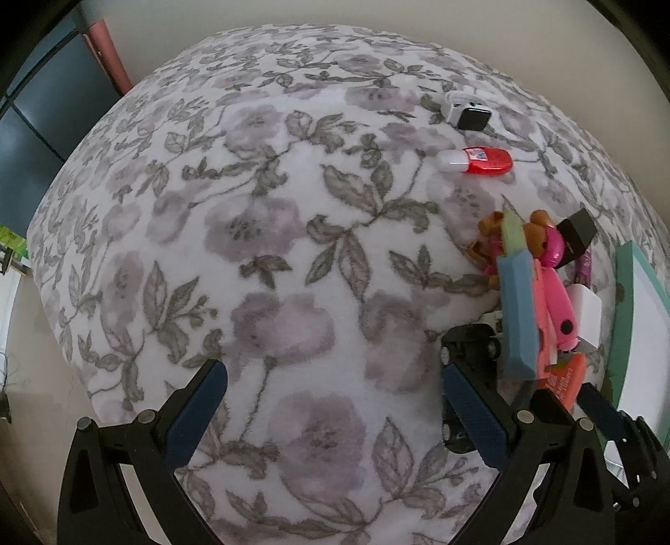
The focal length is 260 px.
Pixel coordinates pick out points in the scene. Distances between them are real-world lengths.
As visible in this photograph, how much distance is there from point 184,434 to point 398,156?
227mm

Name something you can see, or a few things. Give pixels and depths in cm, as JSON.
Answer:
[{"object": "floral blanket", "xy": [260, 235], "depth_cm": 17.3}, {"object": "black toy car", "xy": [468, 348], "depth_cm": 12.2}]

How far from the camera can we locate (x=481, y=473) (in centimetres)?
12.0

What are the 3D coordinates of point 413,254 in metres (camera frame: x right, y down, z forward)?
(0.053, -0.023, 0.166)

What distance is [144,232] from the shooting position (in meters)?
0.18

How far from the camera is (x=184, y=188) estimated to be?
0.19 m

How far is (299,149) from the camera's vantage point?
0.20 m

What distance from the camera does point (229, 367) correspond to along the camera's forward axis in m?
0.15

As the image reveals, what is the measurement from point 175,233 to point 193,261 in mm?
36

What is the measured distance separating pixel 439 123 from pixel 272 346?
9.93 inches

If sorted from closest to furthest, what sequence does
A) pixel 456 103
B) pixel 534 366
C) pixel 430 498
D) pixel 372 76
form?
pixel 534 366, pixel 430 498, pixel 456 103, pixel 372 76

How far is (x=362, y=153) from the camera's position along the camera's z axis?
192 mm

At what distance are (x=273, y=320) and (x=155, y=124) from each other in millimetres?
332

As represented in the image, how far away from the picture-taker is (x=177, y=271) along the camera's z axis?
0.17 meters

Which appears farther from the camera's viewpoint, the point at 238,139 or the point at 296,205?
the point at 238,139

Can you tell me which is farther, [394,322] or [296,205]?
[296,205]

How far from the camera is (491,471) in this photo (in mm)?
120

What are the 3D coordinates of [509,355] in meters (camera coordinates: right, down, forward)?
(0.084, 0.032, 0.099)
